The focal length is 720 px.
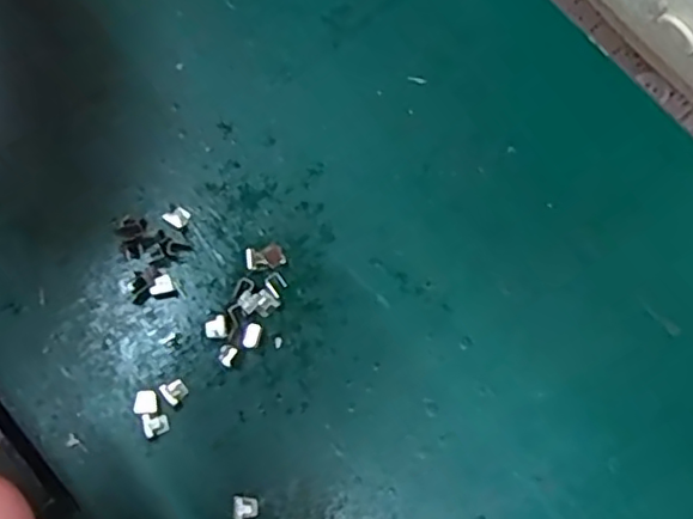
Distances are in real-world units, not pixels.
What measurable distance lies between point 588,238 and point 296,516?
0.320ft

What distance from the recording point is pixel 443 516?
164 millimetres

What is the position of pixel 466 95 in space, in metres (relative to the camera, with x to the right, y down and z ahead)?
(0.032, -0.043, 0.191)

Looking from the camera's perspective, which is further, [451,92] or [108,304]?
[451,92]

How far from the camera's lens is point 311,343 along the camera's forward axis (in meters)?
0.171

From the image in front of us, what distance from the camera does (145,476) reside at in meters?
0.161

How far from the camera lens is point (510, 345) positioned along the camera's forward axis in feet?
0.571

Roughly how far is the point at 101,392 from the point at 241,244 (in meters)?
0.048

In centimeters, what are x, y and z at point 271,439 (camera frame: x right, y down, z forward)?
(-1.7, 4.2, 16.6)

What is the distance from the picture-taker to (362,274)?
17.7 centimetres

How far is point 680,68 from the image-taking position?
0.243 m

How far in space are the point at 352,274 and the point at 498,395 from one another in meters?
0.045

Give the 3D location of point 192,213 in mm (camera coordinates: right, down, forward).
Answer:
(-39, -12, 178)

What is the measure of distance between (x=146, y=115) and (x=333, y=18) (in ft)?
0.185

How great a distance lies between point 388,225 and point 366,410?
46 millimetres

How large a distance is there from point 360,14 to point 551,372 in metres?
0.105

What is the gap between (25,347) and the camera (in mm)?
167

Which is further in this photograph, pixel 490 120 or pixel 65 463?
pixel 490 120

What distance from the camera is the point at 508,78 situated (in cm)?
19.3

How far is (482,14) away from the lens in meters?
0.197
